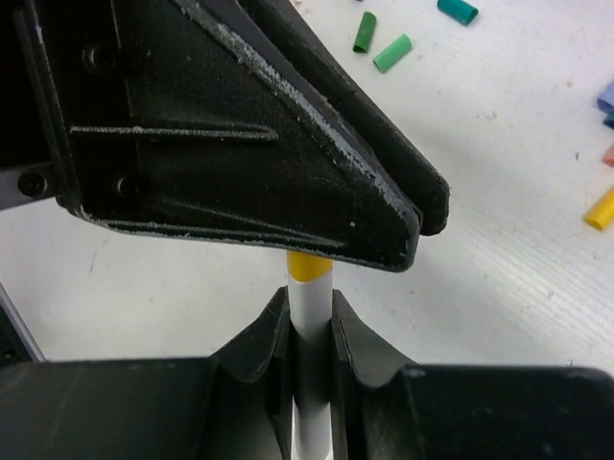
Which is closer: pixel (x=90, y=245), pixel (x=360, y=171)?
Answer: pixel (x=360, y=171)
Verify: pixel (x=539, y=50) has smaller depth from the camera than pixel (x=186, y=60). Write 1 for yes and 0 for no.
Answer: 0
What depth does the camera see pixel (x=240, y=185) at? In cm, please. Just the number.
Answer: 8.0
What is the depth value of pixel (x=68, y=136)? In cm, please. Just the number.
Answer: 8.2
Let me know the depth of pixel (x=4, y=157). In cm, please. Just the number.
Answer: 8.3
